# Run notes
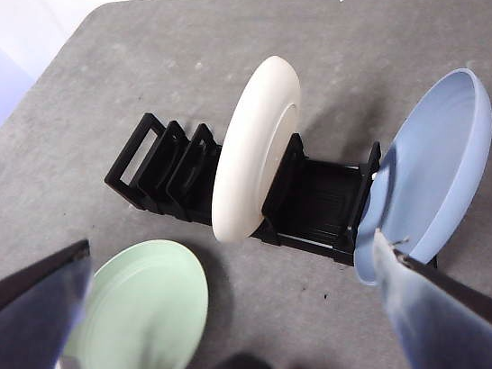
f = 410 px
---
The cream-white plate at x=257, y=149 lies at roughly 34.3 centimetres from the camera.
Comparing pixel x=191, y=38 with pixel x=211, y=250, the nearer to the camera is pixel x=211, y=250.
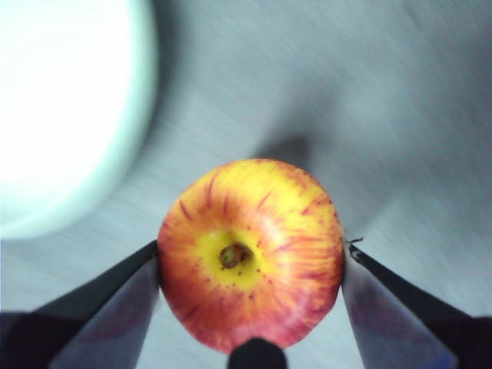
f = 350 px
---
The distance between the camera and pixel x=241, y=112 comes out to 18.8 centimetres.
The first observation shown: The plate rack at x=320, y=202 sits 48.8 centimetres from the camera.
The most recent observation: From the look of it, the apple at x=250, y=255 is 11.6 centimetres from the camera.
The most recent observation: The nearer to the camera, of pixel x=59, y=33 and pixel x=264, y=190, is pixel x=264, y=190.
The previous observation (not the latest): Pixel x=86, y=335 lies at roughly 50.5 centimetres from the camera.
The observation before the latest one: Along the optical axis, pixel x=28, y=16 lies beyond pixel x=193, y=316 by 69.3 centimetres.
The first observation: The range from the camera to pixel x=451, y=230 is 27.8 centimetres.
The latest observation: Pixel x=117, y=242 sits 20.6 centimetres from the camera.
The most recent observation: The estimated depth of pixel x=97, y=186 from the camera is 18.6 centimetres.
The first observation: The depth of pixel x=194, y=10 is 82.4 centimetres.
